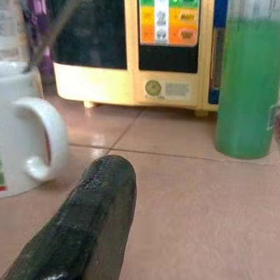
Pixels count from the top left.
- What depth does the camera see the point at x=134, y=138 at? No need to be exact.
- 37 cm
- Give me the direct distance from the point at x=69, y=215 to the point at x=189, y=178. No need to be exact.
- 22 cm
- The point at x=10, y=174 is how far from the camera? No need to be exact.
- 26 cm
